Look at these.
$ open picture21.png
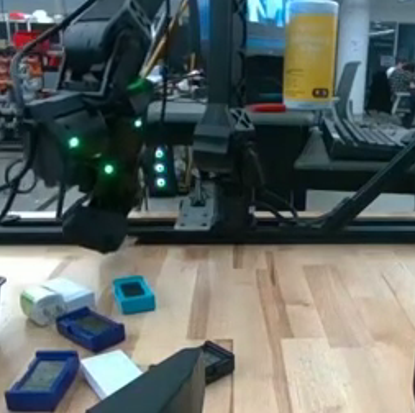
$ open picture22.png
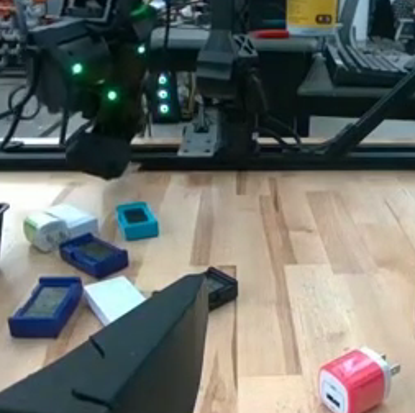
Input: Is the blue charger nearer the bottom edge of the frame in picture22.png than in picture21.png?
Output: No.
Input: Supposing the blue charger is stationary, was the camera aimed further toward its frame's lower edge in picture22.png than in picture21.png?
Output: Yes.
